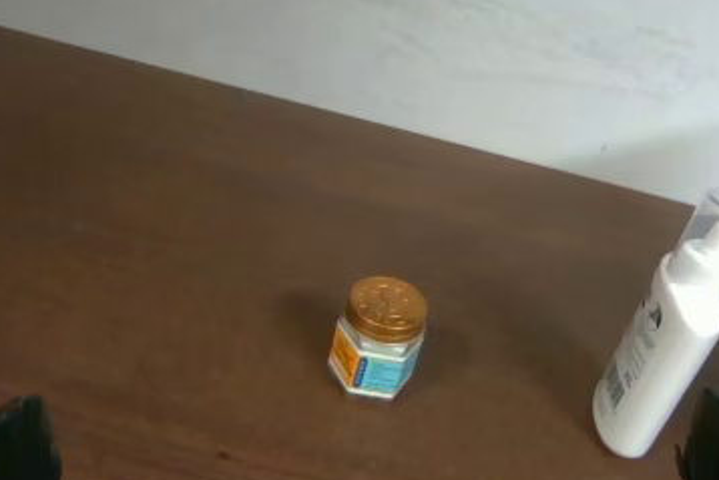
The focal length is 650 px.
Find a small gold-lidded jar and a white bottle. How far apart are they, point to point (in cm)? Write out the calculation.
Small gold-lidded jar: at (378, 342), depth ≈ 31.2 cm
White bottle: at (681, 316), depth ≈ 29.0 cm
Difference across the image ≈ 13.6 cm
Depth difference = 31.2 − 29.0 = 2.2 cm
Distance = √(difference across the image² + depth difference²) = √(13.6² + 2.2²) = 13.8 cm
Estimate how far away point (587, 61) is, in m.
0.590
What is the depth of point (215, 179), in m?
0.488
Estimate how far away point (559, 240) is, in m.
0.517
